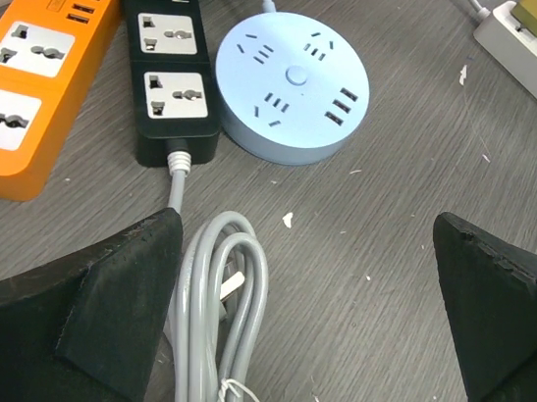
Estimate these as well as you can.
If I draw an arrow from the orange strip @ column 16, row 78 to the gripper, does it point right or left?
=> right
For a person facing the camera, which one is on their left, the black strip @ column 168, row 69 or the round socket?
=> the round socket
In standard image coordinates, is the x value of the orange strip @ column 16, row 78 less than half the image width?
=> yes
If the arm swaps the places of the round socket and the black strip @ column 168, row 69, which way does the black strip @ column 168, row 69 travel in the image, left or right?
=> right
